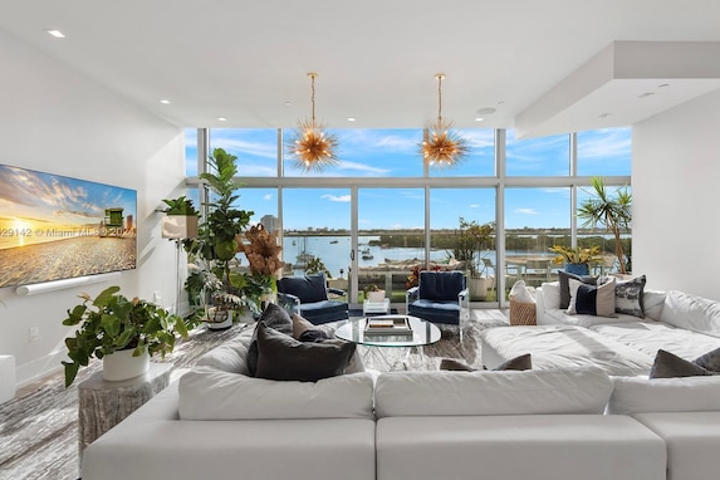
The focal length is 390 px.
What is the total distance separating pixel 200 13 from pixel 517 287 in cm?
426

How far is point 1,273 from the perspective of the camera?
10.5ft

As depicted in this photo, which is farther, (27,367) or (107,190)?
(107,190)

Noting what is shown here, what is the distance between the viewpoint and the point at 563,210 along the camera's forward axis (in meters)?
6.39

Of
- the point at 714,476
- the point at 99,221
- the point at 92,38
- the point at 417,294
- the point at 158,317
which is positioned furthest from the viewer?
the point at 417,294

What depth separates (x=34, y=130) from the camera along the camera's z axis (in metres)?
3.50

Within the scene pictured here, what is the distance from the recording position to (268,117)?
17.3 ft

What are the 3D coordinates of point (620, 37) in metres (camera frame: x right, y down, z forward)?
(2.16, -1.68, 3.08)

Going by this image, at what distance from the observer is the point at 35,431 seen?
2.68m

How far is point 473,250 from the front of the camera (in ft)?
21.3

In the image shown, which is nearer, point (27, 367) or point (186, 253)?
point (27, 367)

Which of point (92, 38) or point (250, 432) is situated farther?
point (92, 38)

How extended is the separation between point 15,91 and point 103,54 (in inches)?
29.2

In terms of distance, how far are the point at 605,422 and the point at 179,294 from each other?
587 centimetres

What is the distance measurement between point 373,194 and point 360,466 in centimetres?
547

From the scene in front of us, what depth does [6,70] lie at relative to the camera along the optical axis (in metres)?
3.24

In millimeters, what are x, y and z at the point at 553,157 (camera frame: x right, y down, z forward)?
(3281, -1396, 6382)

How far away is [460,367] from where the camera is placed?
71.9 inches

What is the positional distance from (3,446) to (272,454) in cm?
229

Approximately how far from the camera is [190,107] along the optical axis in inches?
194

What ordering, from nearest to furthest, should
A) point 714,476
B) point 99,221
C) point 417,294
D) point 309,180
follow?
point 714,476, point 99,221, point 417,294, point 309,180

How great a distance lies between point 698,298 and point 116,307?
469 cm

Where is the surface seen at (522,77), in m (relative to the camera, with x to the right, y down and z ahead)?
(1.66, -1.66, 3.84)
